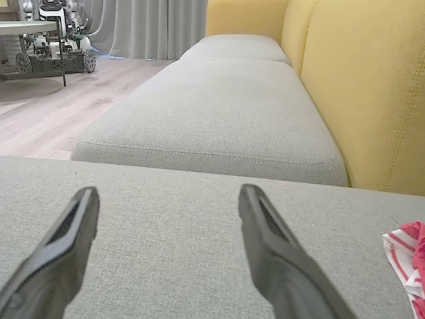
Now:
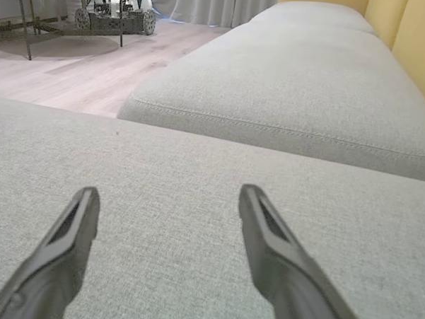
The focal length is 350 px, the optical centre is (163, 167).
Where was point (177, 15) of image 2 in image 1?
[116, 52]
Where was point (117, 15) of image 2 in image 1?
[58, 56]
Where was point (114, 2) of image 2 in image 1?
[54, 44]
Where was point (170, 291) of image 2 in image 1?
[124, 272]
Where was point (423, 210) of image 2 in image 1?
[292, 203]
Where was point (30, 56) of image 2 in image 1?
out of view
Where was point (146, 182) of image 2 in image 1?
[102, 207]
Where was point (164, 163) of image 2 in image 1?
[114, 192]
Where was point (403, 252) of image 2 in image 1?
hidden
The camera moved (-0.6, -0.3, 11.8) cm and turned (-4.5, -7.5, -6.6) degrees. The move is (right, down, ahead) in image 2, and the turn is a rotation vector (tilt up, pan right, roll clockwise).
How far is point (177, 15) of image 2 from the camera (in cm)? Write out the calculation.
Match in image 1: (116, 52)
Lens distortion: small
Corrected for the turn = (116, 52) rotated by (4.5, 7.5, 6.6) degrees = (177, 19)
Parallax in y = 19 - 15 = 4 px, too small to triangulate
Estimated depth: about 375.4 cm
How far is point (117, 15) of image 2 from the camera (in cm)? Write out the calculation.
Match in image 1: (58, 56)
Lens distortion: small
Corrected for the turn = (58, 56) rotated by (4.5, 7.5, 6.6) degrees = (119, 20)
Parallax in y = 20 - 15 = 5 px, too small to triangulate
Estimated depth: about 286.8 cm
